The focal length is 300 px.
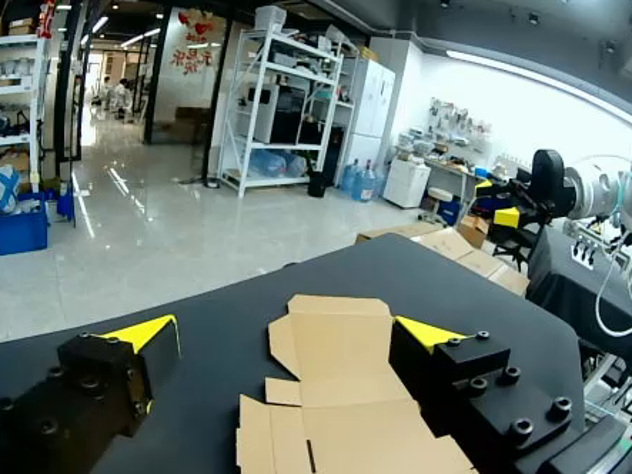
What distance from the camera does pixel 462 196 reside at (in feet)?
12.897

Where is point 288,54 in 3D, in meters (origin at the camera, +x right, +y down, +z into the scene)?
(-0.266, -2.059, 2.967)

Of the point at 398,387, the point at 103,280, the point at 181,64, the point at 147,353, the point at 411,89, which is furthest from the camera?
the point at 411,89

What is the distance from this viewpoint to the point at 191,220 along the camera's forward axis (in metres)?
2.332

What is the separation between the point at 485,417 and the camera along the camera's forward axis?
53mm

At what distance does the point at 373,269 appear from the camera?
2.217ft

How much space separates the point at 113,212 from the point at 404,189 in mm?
3376

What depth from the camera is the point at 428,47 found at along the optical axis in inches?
162.52

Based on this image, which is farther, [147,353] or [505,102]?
[505,102]

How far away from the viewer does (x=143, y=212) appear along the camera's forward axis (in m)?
2.239

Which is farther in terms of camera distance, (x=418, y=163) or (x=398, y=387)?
(x=418, y=163)

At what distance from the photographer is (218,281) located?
5.669 ft

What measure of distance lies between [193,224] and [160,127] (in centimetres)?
258.8

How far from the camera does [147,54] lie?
335.4 centimetres

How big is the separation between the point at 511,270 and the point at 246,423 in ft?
5.786

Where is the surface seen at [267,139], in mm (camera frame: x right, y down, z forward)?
(-497, -1020, 3001)

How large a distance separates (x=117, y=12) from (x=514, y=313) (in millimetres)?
6192
